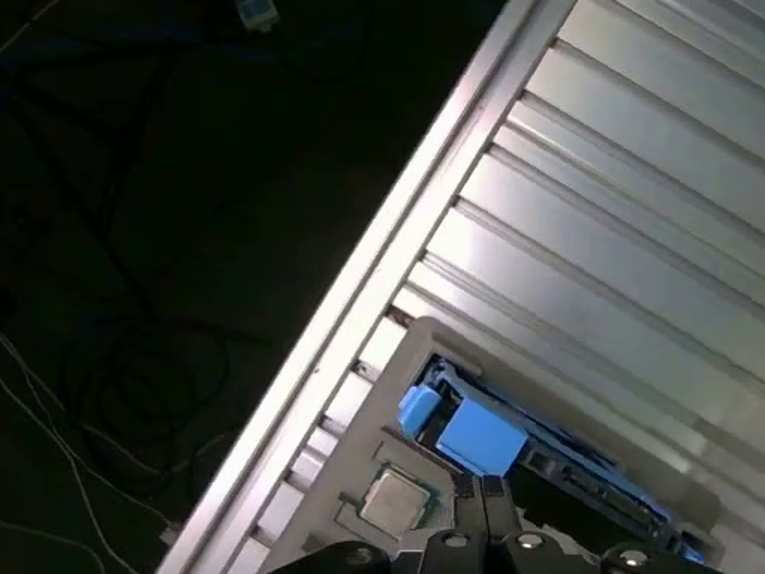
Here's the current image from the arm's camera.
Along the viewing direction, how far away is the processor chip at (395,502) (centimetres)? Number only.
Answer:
34
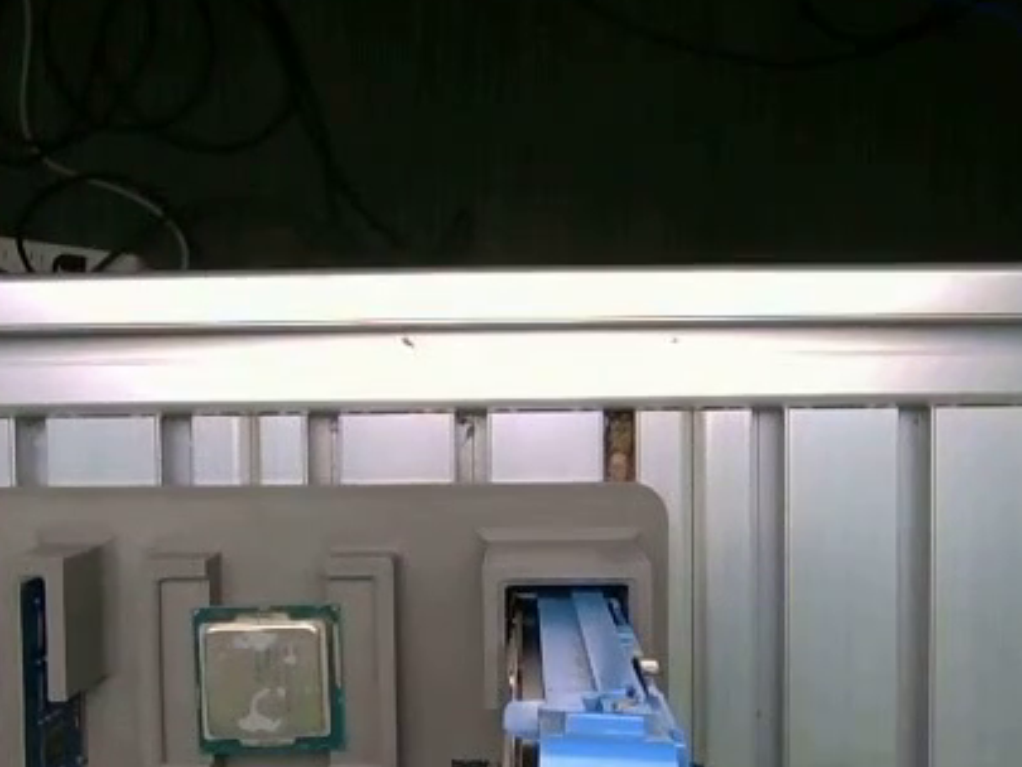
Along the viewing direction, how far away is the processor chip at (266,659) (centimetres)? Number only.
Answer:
25
